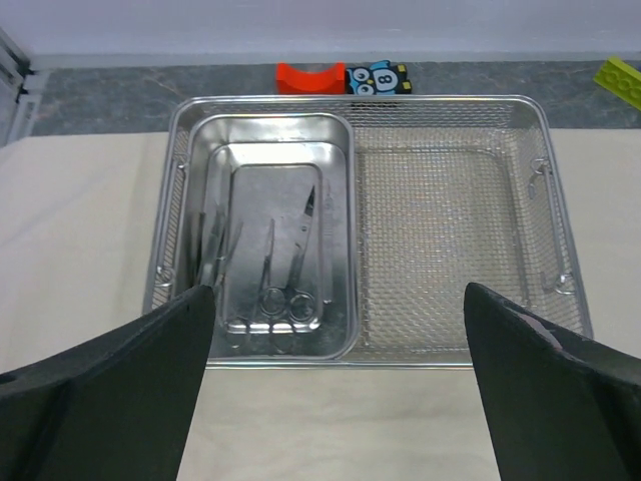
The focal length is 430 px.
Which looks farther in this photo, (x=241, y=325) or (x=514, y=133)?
(x=514, y=133)

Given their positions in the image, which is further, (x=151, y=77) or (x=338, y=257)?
(x=151, y=77)

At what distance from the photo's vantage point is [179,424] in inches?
4.66

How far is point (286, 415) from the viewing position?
0.37 m

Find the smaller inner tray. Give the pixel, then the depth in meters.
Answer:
(337,230), 0.428 meters

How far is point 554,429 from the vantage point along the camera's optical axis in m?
0.08

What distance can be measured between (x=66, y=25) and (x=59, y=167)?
17.6 centimetres

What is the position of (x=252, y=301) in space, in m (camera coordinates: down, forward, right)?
(0.056, 0.404, -0.062)

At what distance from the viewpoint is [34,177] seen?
1.561 feet

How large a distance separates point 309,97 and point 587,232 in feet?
1.01

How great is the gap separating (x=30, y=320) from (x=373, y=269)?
32.5 centimetres

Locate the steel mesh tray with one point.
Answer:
[458,200]

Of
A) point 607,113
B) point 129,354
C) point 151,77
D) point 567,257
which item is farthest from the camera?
point 151,77

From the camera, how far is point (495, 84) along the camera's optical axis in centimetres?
49.4

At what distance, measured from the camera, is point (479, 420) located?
0.36m

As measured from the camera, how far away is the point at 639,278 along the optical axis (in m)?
0.40

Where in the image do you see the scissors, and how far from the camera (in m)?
(300,250), 0.420 m

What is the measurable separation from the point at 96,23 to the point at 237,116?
0.757 ft

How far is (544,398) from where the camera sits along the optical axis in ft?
0.29

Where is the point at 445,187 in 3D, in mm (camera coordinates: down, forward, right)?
(-54, 443, 130)
